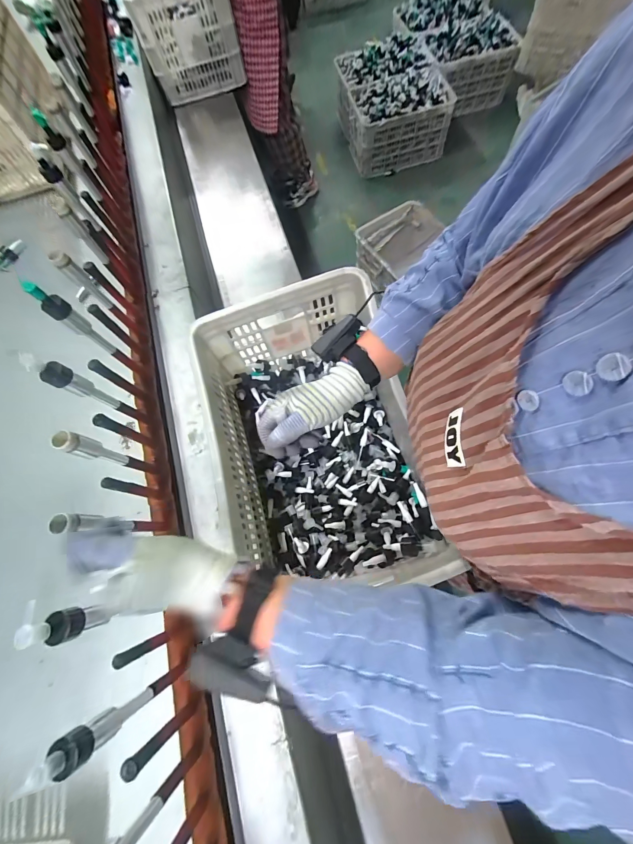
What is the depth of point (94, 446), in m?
0.439
